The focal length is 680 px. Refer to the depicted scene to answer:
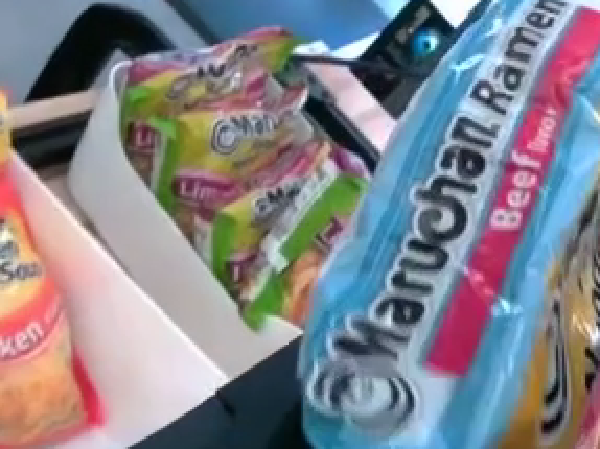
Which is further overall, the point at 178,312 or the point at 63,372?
the point at 178,312

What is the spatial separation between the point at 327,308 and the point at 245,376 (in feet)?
0.055

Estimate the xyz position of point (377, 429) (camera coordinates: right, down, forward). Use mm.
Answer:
(8, 20, 66)

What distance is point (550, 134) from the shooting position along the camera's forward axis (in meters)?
0.074

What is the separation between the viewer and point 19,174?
12.46 inches

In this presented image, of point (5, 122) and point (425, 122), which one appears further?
point (5, 122)

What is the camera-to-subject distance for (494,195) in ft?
0.237

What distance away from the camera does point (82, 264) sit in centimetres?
31.8

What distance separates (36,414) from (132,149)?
0.495ft

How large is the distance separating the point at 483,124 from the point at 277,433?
1.58 inches

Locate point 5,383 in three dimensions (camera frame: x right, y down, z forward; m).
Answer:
(-0.109, 0.060, 0.280)

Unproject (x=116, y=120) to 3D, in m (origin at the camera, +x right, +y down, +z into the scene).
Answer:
(-0.094, -0.055, 0.379)

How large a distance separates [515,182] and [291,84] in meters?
0.393

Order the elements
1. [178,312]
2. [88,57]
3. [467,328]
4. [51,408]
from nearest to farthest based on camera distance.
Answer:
[467,328], [51,408], [178,312], [88,57]

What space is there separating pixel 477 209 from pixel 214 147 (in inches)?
12.81

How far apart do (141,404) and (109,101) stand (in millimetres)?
159

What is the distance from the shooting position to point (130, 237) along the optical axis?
403mm

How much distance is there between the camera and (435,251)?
71 millimetres

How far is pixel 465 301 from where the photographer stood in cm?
6.9

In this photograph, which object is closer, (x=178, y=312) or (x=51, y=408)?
(x=51, y=408)

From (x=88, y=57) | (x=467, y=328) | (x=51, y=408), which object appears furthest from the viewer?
(x=88, y=57)

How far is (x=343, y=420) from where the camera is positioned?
0.220ft

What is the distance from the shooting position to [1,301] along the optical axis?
0.901 feet
